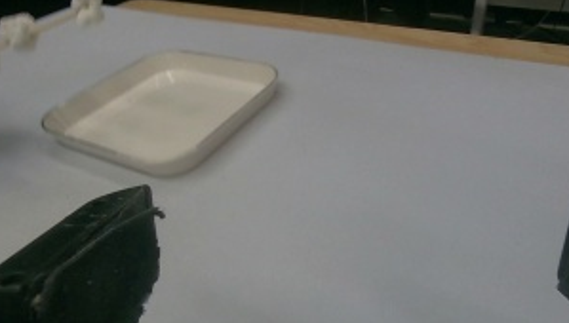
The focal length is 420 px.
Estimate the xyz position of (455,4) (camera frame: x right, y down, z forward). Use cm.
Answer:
(71.6, -65.5, 169.7)

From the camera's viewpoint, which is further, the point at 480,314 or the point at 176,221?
the point at 176,221

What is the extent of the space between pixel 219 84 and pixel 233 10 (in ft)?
0.943

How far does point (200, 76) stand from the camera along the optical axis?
0.406 m

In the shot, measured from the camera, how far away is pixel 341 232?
228 mm

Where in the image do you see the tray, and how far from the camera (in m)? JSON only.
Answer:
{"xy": [236, 122], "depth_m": 0.313}

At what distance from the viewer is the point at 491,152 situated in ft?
0.870

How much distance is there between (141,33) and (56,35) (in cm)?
12.2

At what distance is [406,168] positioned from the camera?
0.866ft

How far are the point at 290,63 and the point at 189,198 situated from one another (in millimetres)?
199

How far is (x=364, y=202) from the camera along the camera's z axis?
245 millimetres

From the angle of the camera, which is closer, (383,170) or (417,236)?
(417,236)

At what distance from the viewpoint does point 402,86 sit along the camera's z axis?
1.146ft

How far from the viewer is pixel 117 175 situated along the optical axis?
0.970 feet

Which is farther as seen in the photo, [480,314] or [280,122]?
[280,122]

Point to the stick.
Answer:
(54, 23)

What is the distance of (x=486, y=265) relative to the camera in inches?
7.78

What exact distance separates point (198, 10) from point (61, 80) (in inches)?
10.61

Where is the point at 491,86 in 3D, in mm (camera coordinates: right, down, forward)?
(172, -62, 332)
